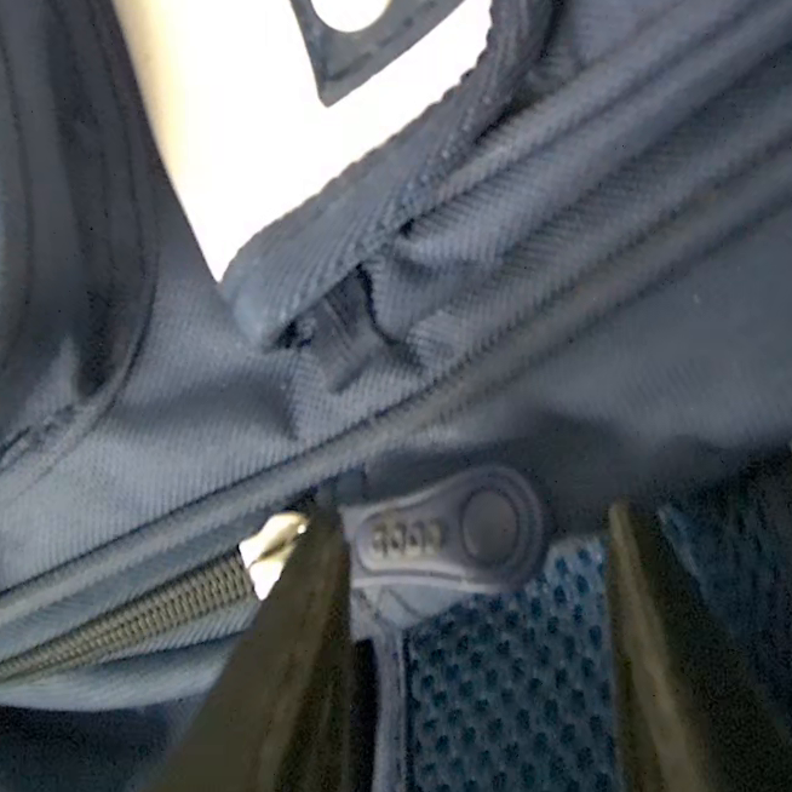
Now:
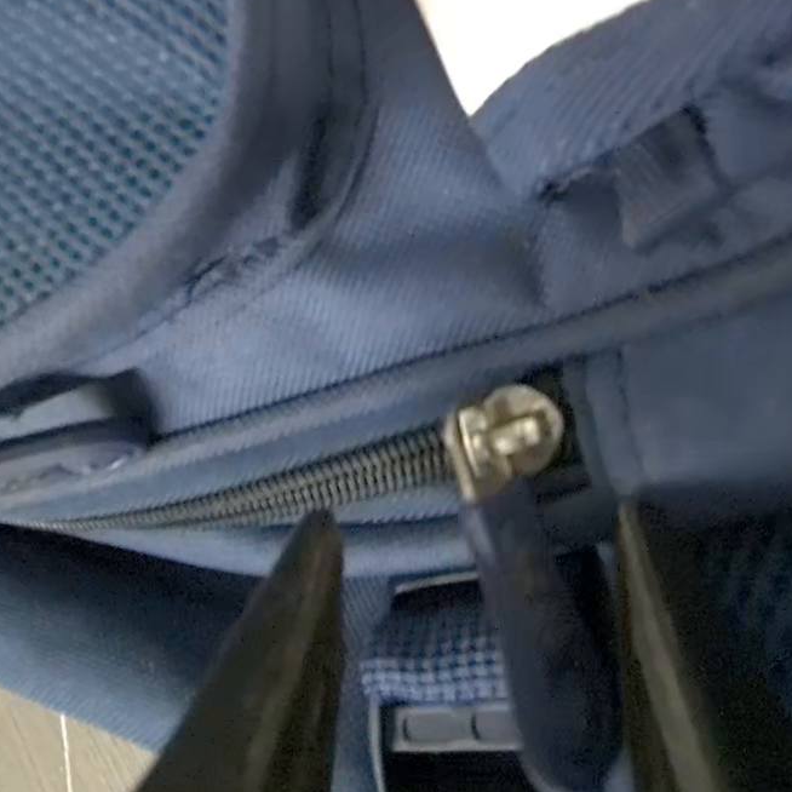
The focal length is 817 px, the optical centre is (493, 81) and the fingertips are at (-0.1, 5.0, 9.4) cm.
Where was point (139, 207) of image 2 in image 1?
out of view
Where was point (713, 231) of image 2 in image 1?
[416, 361]
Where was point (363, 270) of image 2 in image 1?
[149, 425]
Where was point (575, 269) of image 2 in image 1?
[319, 403]
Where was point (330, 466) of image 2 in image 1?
[141, 604]
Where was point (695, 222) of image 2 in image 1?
[377, 363]
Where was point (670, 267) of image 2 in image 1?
[389, 394]
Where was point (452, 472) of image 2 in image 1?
[243, 592]
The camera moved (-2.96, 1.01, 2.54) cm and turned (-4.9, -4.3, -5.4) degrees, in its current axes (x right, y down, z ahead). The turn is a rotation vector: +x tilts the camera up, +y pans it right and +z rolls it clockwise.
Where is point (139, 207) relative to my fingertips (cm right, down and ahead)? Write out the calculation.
Match in image 1: out of view, so can't triangulate
Depth by eye ≈ 8.8 cm
Right of the camera = (x - centre x) × depth / focal length = (139 - 493) × 8.8 / 817 = -3.8 cm
Down from the camera = (y - centre y) × depth / focal length = (207 - 81) × 8.8 / 817 = 1.4 cm
From the fingertips = (right, down, depth) - fingertips = (-3.8, 1.4, 8.8) - (-0.1, 5.0, 9.4) = (-3.7, -3.6, -0.6) cm
Between the fingers? no
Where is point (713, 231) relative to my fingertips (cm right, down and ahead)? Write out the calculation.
Match in image 1: (416, 361)
Lens distortion: small
Corrected for the turn = (416, 361) rotated by (4.9, 4.3, 5.4) degrees = (457, 278)
Shift in x = 457 - 713 = -256 px
Pixels from centre = 457 - 493 = -36 px
Depth = (focal length × move right - pixels from centre × move ahead) / shift = (817 × (-2.96) - (-36) × 2.54) / (-256) = (-2418.32 - (-91.44)) / (-256) = -2326.88 / (-256) = 9.1 cm
Right of the camera = (x - centre x) × depth / focal length = (713 - 493) × 9.1 / 817 = 2.5 cm
Down from the camera = (y - centre y) × depth / focal length = (231 - 81) × 9.1 / 817 = 1.7 cm
From the fingertips = (right, down, depth) - fingertips = (2.5, 1.7, 9.1) - (-0.1, 5.0, 9.4) = (2.6, -3.3, -0.3) cm
Between the fingers? no
